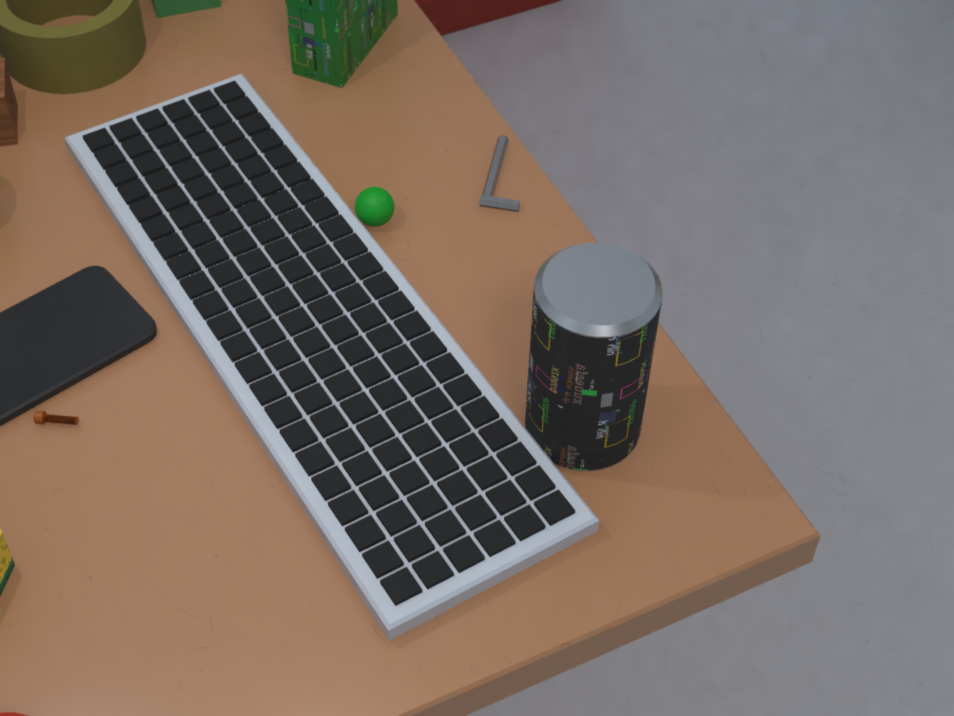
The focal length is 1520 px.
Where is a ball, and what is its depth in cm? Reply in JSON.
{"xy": [374, 206], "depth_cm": 95.4}
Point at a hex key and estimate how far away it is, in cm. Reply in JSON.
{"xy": [493, 179], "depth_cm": 99.3}
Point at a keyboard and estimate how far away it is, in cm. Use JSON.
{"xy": [331, 355], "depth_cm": 88.0}
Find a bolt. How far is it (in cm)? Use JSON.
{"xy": [54, 419], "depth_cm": 86.1}
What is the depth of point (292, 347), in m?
0.884
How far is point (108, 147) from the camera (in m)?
0.992
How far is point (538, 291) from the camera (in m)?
0.775
